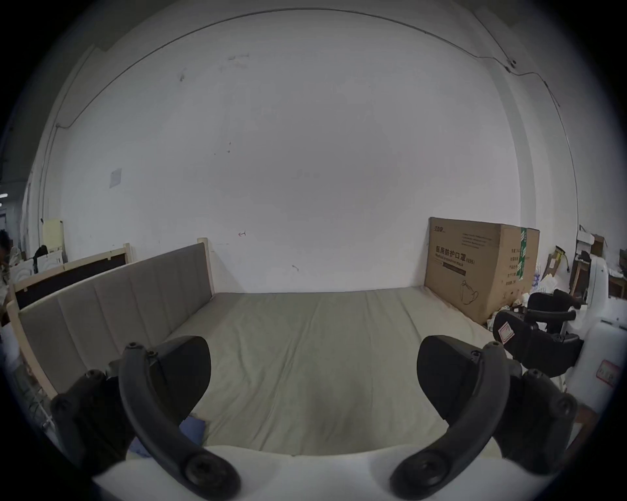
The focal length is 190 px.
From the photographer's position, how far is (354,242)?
1129 millimetres

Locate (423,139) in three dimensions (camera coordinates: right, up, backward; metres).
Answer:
(0.764, 0.783, -0.990)

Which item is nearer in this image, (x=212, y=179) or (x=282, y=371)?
(x=282, y=371)

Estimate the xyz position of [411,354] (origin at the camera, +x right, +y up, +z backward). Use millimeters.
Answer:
(354, -372, -546)

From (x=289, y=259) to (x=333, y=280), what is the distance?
31.2 cm

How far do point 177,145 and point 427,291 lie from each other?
2.038m

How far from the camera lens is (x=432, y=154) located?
101.3 centimetres

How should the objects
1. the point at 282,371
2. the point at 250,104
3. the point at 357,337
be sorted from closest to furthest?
the point at 282,371 → the point at 357,337 → the point at 250,104

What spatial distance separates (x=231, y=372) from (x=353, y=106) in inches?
59.49

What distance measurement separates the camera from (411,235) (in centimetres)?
113.3

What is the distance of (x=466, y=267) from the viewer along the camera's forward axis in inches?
30.37

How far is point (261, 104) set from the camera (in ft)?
3.072

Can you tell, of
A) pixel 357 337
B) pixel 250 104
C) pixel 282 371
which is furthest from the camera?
pixel 250 104

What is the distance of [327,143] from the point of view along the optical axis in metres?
1.005

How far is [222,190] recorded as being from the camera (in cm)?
104.3

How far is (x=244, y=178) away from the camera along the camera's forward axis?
1036mm

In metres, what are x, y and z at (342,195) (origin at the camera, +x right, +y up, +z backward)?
(0.171, 0.338, -1.072)

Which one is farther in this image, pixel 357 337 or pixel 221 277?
pixel 221 277

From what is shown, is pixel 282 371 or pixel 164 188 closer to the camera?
pixel 282 371

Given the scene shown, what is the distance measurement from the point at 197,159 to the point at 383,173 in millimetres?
1224

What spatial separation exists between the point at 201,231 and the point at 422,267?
1546 millimetres

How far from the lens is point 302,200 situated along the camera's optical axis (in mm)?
1073

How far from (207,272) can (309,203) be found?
77.7cm
